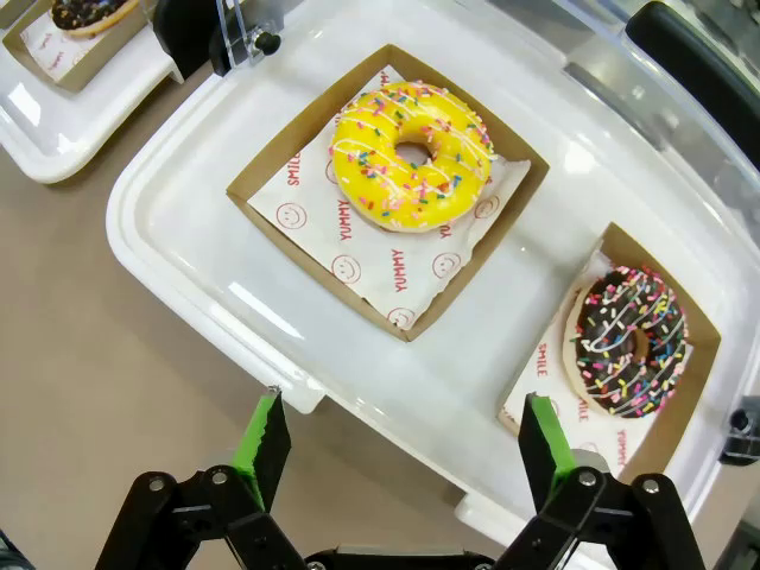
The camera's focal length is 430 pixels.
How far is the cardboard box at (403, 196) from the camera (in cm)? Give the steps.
Actual size ≈ 13.7 cm
Opposite edges: (304, 111), (483, 264)
Apparent size = √((483 − 304)² + (264 − 111)²) = 235 px
Depth = focal length × actual size / apparent size = 430 × 13.7 / 235 = 25.1 cm
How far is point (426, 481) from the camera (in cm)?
24.5
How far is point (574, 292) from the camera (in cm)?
24.8
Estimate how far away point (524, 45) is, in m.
0.28
